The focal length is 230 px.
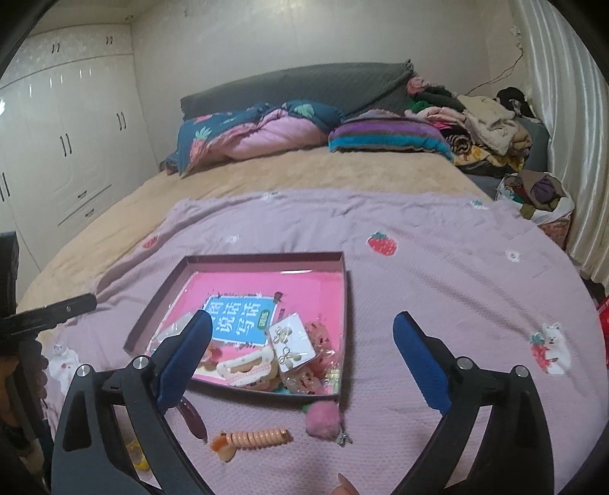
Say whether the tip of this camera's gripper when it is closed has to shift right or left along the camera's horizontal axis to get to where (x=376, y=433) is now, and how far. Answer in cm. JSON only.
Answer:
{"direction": "right", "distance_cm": 7.1}

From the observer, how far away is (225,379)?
0.724 feet

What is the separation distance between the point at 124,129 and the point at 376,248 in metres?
2.860

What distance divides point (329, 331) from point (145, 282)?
0.382 meters

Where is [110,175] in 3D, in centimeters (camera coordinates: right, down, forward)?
(-200.5, -78.0, 173.1)

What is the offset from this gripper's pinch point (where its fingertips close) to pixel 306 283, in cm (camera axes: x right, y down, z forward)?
(0.4, 1.7, 23.7)

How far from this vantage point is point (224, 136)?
110.3 cm

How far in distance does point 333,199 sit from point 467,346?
46.5 cm

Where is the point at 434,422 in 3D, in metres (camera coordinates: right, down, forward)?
(0.133, 0.174, 0.159)

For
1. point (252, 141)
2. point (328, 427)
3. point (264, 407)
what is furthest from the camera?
point (252, 141)

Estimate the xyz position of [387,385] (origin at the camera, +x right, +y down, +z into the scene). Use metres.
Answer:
(0.091, 0.147, 0.210)

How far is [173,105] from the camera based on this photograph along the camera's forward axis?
1923 mm

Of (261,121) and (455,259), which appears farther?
(261,121)

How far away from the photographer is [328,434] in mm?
166

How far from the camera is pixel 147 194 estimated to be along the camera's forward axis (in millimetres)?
1084

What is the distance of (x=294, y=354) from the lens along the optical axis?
0.223m

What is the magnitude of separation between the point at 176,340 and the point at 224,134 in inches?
49.91

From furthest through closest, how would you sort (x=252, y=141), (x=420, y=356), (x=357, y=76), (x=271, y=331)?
(x=357, y=76) > (x=252, y=141) > (x=271, y=331) > (x=420, y=356)

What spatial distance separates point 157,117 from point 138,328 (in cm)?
279.5

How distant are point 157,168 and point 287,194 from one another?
104.13 inches

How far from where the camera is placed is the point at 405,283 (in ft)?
1.070

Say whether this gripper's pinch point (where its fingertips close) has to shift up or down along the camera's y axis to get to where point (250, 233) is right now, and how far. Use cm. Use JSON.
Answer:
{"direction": "up", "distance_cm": 7.4}

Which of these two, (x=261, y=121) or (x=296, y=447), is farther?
(x=261, y=121)

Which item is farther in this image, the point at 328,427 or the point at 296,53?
the point at 296,53

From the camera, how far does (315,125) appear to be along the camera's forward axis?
1.132 m

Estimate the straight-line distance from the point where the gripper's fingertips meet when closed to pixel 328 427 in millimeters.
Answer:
131

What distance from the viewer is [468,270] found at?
0.314 meters
